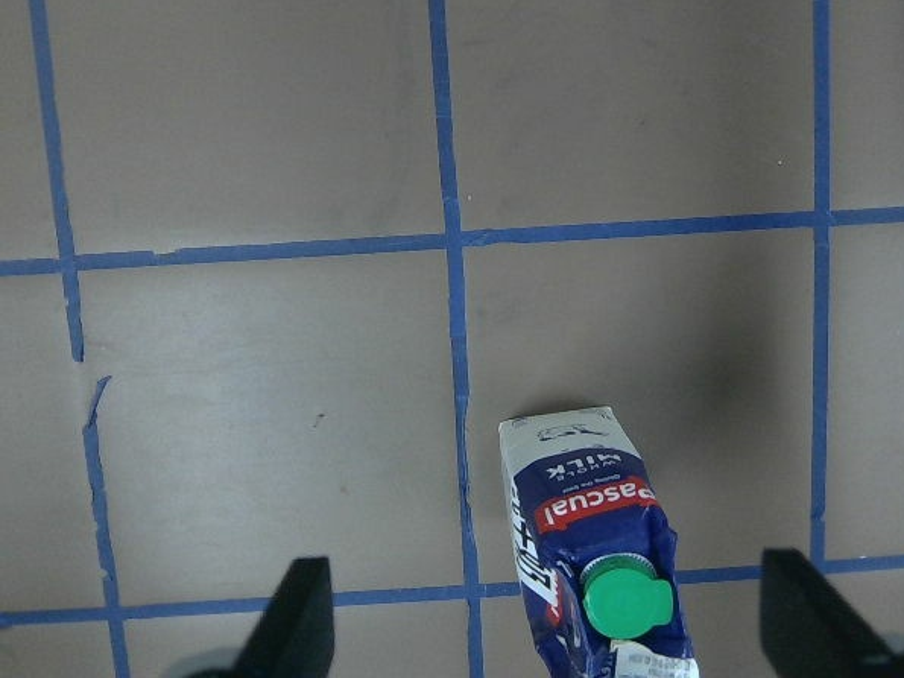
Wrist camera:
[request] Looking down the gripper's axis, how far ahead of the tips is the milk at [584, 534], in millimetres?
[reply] 129
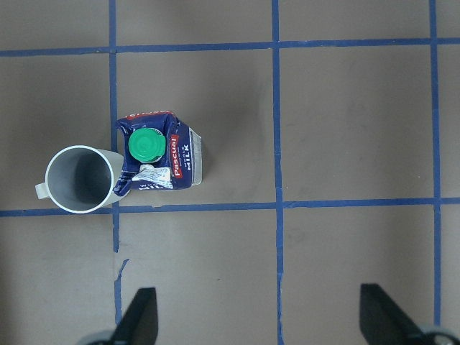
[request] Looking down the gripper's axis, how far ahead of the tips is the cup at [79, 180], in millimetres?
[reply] 325
